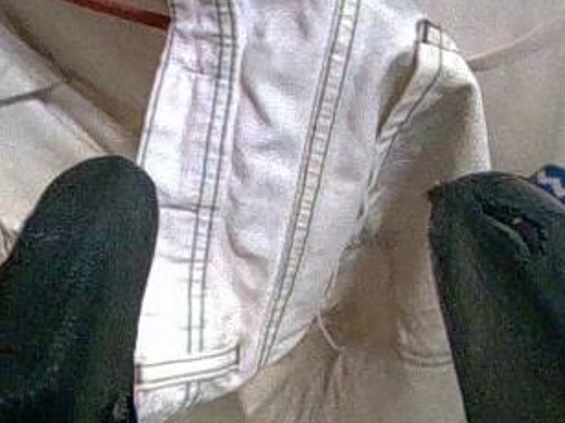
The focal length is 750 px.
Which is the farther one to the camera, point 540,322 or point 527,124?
point 527,124

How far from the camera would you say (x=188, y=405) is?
0.347 meters

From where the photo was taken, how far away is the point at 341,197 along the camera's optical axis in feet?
1.063

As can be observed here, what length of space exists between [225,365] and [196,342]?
19 mm

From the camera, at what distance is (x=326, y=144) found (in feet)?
1.016

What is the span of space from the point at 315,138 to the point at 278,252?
54mm

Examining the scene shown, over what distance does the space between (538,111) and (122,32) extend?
11.30 inches

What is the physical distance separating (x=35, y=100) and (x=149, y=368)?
0.199 metres

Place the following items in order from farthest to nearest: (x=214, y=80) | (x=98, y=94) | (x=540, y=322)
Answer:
1. (x=98, y=94)
2. (x=214, y=80)
3. (x=540, y=322)

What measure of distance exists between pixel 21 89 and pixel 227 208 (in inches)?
7.39

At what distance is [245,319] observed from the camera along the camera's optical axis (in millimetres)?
343

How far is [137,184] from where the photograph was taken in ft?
0.318

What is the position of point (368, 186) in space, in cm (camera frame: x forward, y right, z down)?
(33.3, 3.8, -1.1)

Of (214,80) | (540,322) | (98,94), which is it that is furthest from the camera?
(98,94)

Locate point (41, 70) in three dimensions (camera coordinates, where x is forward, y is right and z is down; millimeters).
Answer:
(435, -146, -85)

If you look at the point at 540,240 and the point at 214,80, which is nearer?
the point at 540,240

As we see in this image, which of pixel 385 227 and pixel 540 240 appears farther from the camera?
pixel 385 227

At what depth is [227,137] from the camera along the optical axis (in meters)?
0.313

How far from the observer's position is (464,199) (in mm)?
92

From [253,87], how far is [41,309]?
0.245m

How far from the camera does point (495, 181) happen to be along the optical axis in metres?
0.094

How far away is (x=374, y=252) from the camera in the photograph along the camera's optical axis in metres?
0.400

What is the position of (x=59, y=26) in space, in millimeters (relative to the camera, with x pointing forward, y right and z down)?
(402, -125, -103)
